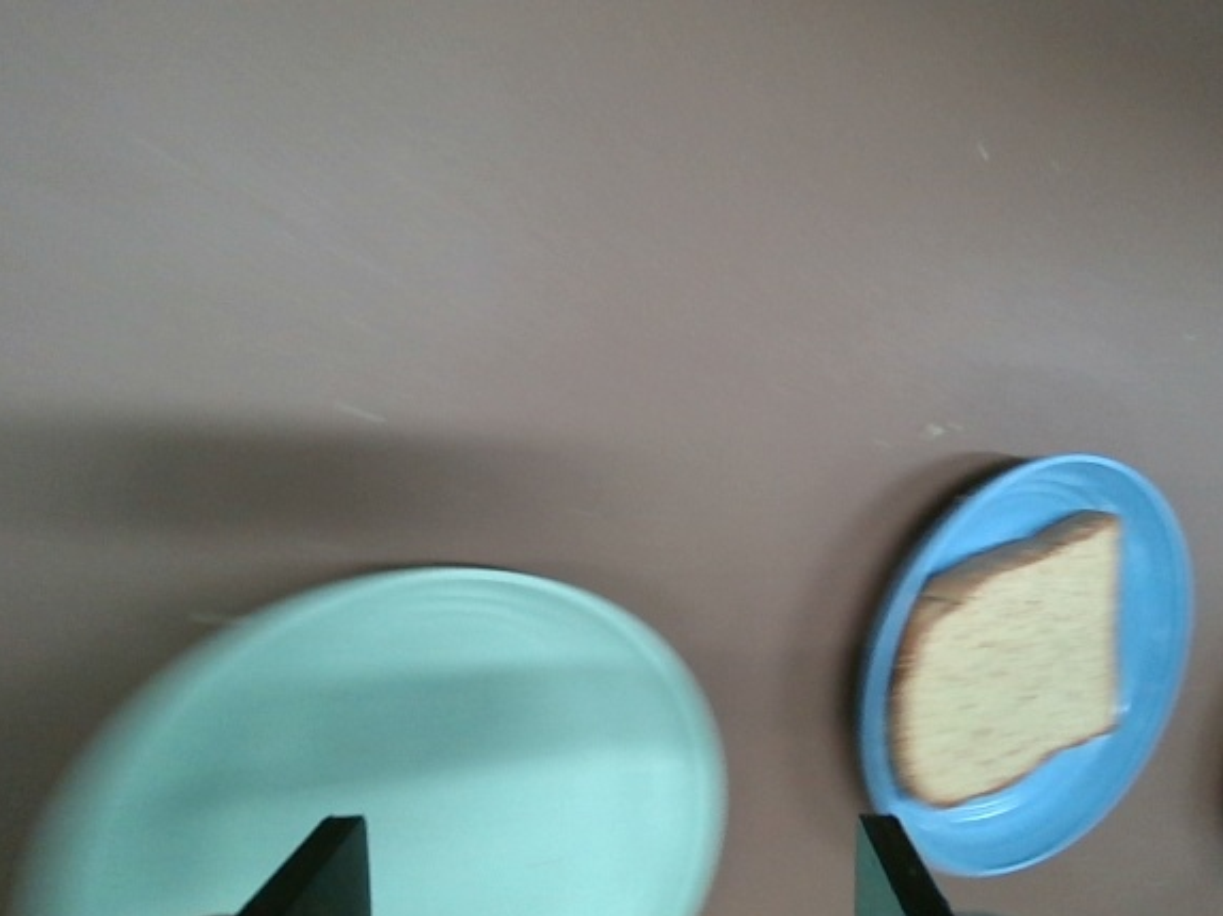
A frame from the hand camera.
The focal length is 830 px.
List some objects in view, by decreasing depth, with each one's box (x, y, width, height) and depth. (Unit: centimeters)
- blue plate: [859, 454, 334, 422]; 40.1 cm
- bread slice: [888, 511, 233, 296]; 35.3 cm

